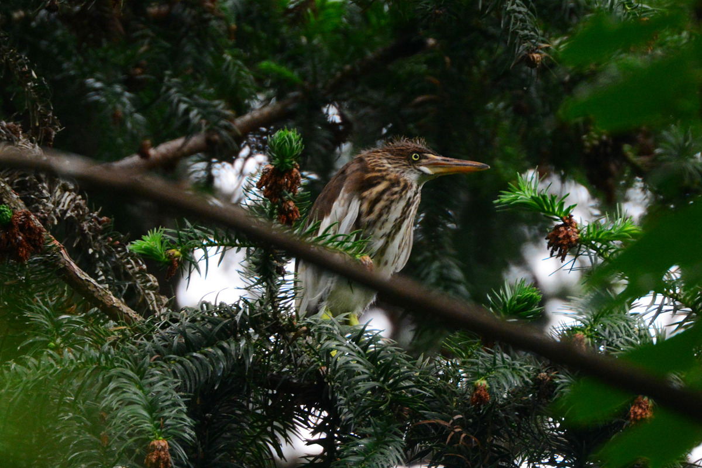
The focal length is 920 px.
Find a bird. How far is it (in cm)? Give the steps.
Position in the image: (371, 216)
Endpoints: (302, 316), (423, 140)
Size in the image = sqrt((423 - 302)**2 + (316 - 140)**2) = 214 px
Real size ~ 20.5 cm
Depth = focal length * real size / size in the image = 920 * 20.5 / 214 = 88.1 cm
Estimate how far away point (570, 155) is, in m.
0.915
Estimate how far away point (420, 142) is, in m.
0.922
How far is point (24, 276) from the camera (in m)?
0.624
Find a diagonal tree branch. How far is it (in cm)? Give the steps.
Position in the image: (267, 111)
Endpoints: (107, 167), (433, 41)
Size in the image = sqrt((433 - 107)**2 + (167 - 41)**2) = 350 px
Real size ~ 34.2 cm
Depth = focal length * real size / size in the image = 920 * 34.2 / 350 = 89.9 cm
